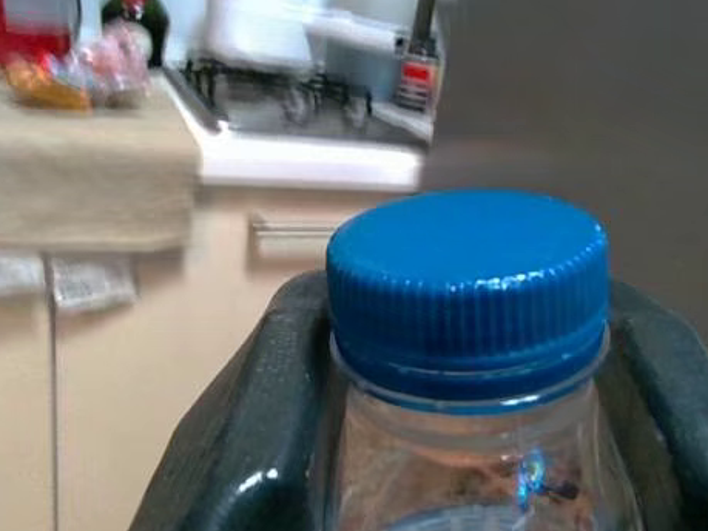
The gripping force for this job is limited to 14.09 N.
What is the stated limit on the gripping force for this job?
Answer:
14.09 N
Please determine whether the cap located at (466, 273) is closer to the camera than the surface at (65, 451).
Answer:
yes
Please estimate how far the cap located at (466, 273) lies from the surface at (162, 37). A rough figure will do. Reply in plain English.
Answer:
The actual distance between the cap located at (466, 273) and the surface at (162, 37) is close to 1015 mm.
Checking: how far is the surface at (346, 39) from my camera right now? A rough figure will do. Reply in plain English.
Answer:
The distance between the lens and the surface at (346, 39) is 881 mm.
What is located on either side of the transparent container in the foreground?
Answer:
Dark gripper fingers
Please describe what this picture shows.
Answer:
A clear plastic bottle with a blue screw cap is seen close up between dark gripper fingers, with a blurred kitchen counter, stove and pale cabinets in the background.
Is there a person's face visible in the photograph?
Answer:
No, there is not.
